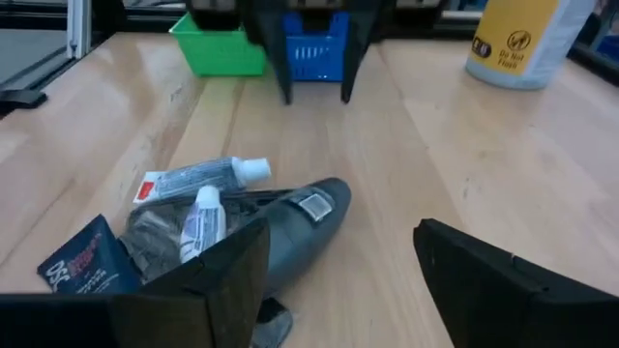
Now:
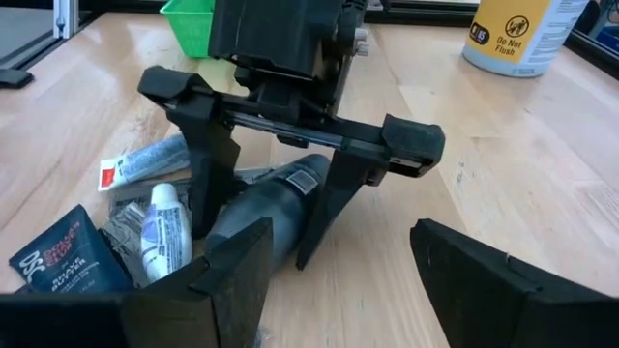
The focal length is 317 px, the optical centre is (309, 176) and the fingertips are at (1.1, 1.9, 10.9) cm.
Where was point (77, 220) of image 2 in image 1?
[99, 231]
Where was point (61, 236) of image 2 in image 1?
[84, 245]
